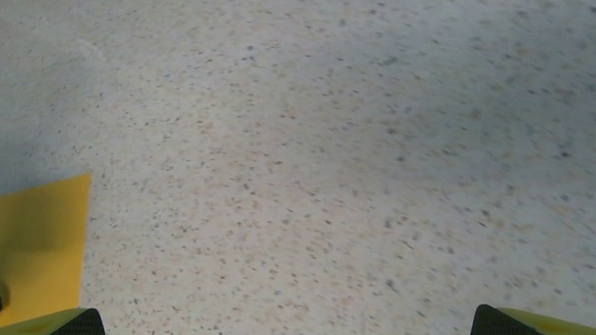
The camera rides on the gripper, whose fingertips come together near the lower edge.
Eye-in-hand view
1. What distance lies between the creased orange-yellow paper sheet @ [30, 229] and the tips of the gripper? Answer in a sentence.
Measured from the fingertips, the creased orange-yellow paper sheet @ [30, 229] is 14.8 in away.
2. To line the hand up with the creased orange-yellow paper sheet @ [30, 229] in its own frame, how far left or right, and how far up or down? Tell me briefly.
Move the gripper 9.9 in left and 5.3 in down.
